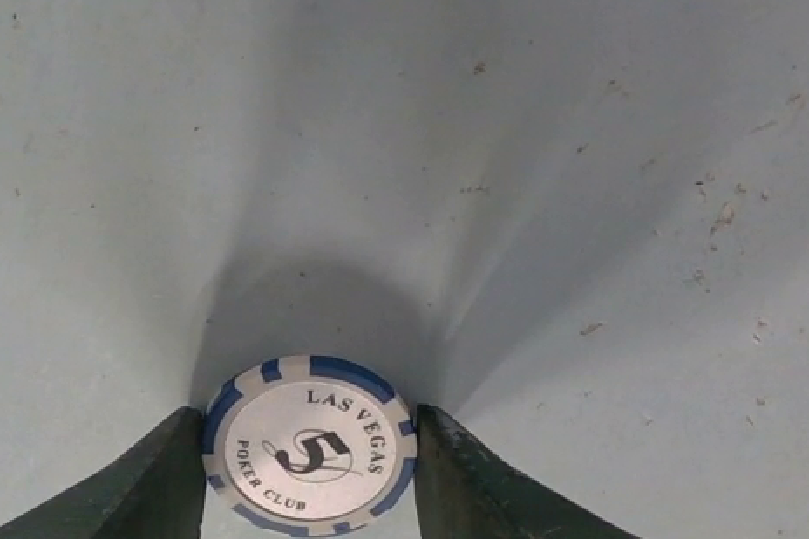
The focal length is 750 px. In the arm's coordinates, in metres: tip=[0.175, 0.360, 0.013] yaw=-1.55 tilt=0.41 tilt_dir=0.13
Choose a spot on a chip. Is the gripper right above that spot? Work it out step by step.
Chip: at (307, 429)
Going straight down, the gripper lands at: (308, 422)
Error right in the picture ≈ 0.001 m
Error up in the picture ≈ 0.006 m
Picture right, in the arm's axes = (cos(yaw), sin(yaw)) = (cos(-1.55), sin(-1.55)) = (0.021, -1.000)
Picture up, in the arm's axes = (-sin(yaw), cos(yaw)) = (1.000, 0.021)
Move = error right * picture right + error up * picture up = 0.001 * (0.021, -1.000) + 0.006 * (1.000, 0.021) = (0.006, -0.001) m
New position = tip + move = (0.175, 0.360) + (0.006, -0.001) = (0.181, 0.359) m
Length of the move = sqrt(0.006^2 + (-0.001)^2) = 0.006 m
Lined up (within 0.02 m)? 0.006 < 0.02, so yes
